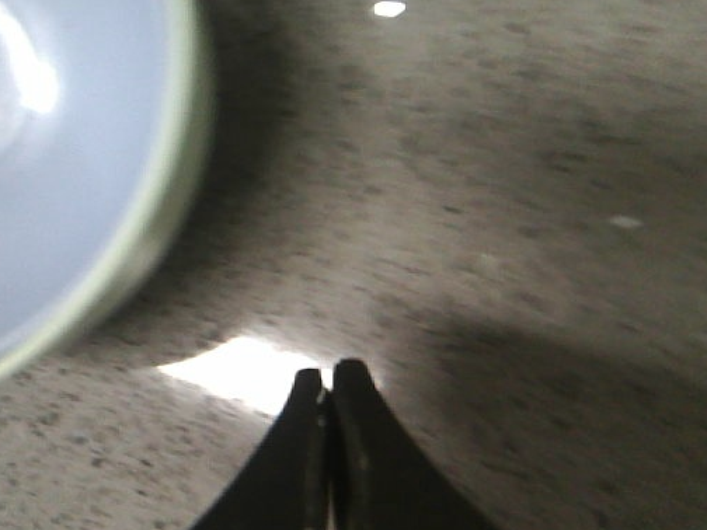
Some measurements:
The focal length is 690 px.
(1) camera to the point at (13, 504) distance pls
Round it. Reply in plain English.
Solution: 7 in.
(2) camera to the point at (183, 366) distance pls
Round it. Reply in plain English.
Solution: 7 in.
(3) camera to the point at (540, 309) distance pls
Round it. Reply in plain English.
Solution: 7 in.
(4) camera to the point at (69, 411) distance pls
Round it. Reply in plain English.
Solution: 7 in.
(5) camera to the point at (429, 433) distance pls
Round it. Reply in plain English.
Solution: 7 in.
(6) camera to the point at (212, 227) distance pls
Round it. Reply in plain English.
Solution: 7 in.
